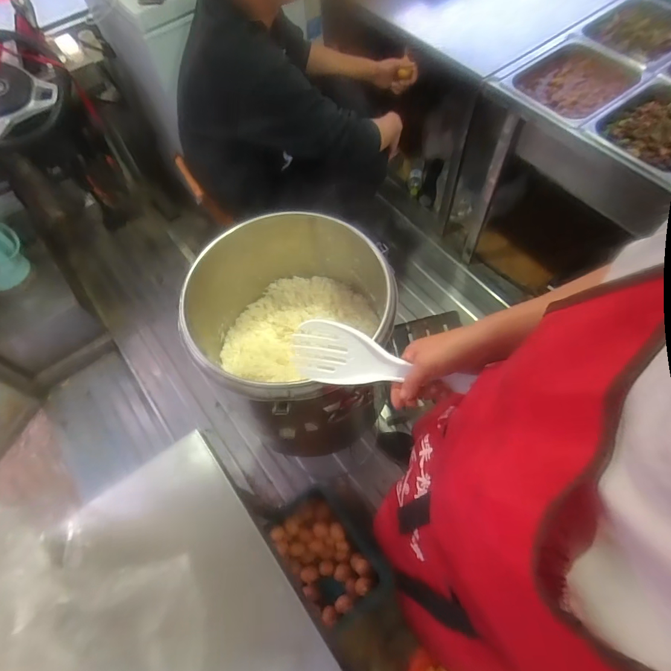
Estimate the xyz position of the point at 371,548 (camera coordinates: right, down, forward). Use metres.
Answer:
(0.097, 0.578, 1.143)

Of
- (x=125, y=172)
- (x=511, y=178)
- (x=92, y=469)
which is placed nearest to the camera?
(x=511, y=178)

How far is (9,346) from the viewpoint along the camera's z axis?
1425 mm

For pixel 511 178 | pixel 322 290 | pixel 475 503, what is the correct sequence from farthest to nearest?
pixel 511 178
pixel 322 290
pixel 475 503

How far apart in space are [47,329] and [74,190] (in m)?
0.79

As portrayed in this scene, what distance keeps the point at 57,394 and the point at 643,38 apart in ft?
7.50

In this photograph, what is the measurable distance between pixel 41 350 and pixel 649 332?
1.77 m

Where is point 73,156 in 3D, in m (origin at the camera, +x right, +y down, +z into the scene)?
(-1.053, -0.720, 1.698)

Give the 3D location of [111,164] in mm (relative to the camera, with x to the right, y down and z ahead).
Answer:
(-971, -741, 1827)

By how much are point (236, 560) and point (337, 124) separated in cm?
96.8

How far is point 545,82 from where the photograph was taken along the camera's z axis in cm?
116.6

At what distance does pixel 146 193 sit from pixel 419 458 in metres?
2.00

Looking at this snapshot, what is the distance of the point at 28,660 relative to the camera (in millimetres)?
428

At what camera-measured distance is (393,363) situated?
0.55m

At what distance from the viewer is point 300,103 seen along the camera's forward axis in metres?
0.98

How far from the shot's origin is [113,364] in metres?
1.66

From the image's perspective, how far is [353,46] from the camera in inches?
65.46

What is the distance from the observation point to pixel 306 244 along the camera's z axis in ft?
2.88

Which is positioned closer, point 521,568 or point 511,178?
point 521,568

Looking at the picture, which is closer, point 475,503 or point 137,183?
point 475,503

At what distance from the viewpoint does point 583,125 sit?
3.511 ft

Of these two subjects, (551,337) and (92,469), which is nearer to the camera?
(551,337)

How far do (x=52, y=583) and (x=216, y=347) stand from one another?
0.48 m
